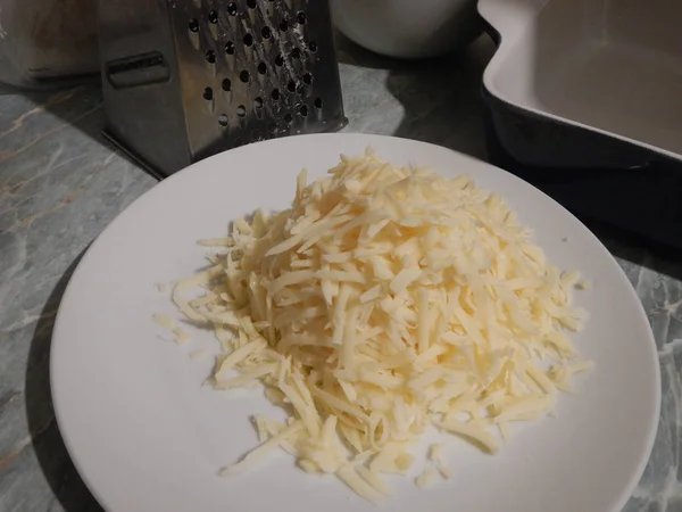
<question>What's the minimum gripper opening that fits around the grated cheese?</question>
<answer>0.180m.</answer>
